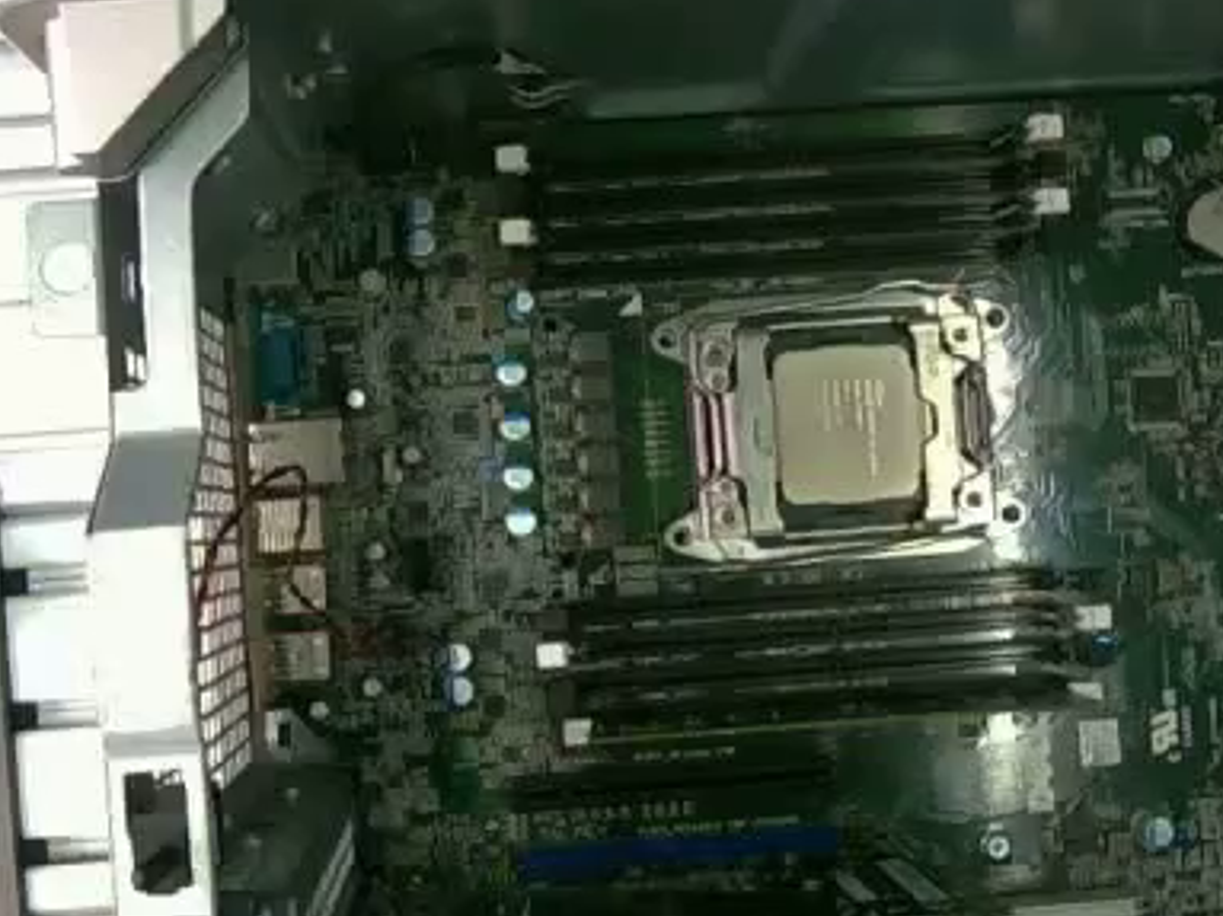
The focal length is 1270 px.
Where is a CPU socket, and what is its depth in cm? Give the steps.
Location: (844, 416)
Edges: (693, 433), (993, 414)
Apparent size = sqrt((993 - 693)^2 + (433 - 414)^2) = 301 px
Real size ≈ 8.5 cm
Depth = focal length * real size / apparent size = 1270 * 8.5 / 301 = 35.9 cm
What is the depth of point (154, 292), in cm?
22.1
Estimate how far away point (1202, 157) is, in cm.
36.6
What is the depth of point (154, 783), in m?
0.203
